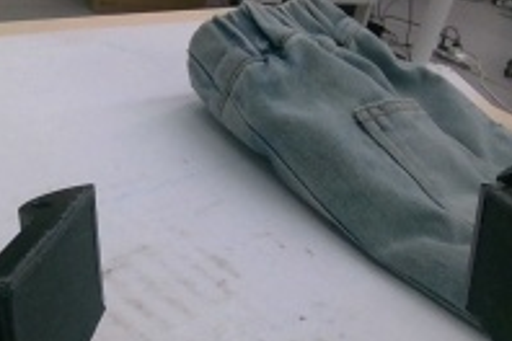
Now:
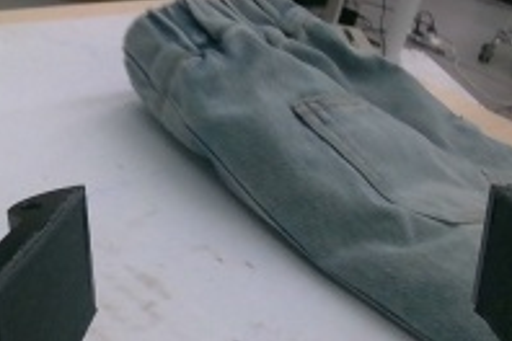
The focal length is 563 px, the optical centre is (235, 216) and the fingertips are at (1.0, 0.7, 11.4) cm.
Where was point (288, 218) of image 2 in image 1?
[344, 211]
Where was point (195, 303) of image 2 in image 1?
[262, 282]
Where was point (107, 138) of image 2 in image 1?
[171, 135]
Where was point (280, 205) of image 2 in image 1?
[338, 199]
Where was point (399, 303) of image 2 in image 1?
[448, 288]
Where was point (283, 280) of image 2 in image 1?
[340, 265]
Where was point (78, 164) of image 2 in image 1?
[146, 157]
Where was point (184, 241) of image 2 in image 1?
[249, 228]
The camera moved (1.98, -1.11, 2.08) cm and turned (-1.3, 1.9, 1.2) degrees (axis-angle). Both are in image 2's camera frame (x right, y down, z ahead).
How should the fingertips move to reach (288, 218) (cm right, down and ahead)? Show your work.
Match in image 1: (344, 211)
Lens distortion: small
Without the rotation = (344, 211) rotated by (1.3, -1.9, -1.2) degrees = (325, 196)
Parallax in x = 325 - 288 = 37 px
Pixels from centre = 325 - 235 = 90 px
Depth = (focal length * move right - pixels from centre * move ahead) / parallax = (563 * 1.98 - 90 * 2.08) / 37 = (1114.74 - 187.2) / 37 = 927.54 / 37 = 25.1 cm
Right of the camera = (x - centre x) * depth / focal length = (288 - 235) * 25.1 / 563 = 2.4 cm
Down from the camera = (y - centre y) * depth / focal length = (218 - 216) * 25.1 / 563 = 0.1 cm
Offset = (right, down, depth) - fingertips = (2.4, 0.1, 25.1) - (1.0, 0.7, 11.4) = (1.4, -0.6, 13.7) cm
Between the fingers? no
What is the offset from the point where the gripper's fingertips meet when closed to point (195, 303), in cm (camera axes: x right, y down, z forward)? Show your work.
Match in image 1: (262, 282)
Lens distortion: small
Without the rotation = (262, 282) rotated by (1.3, -1.9, -1.2) degrees = (245, 269)
Parallax in x = 245 - 195 = 50 px
Pixels from centre = 245 - 235 = 10 px
Depth = (focal length * move right - pixels from centre * move ahead) / parallax = (563 * 1.98 - 10 * 2.08) / 50 = (1114.74 - 20.8) / 50 = 1093.94 / 50 = 21.9 cm
Right of the camera = (x - centre x) * depth / focal length = (195 - 235) * 21.9 / 563 = -1.6 cm
Down from the camera = (y - centre y) * depth / focal length = (303 - 216) * 21.9 / 563 = 3.4 cm
Offset = (right, down, depth) - fingertips = (-1.6, 3.4, 21.9) - (1.0, 0.7, 11.4) = (-2.6, 2.7, 10.5) cm
Between the fingers? no
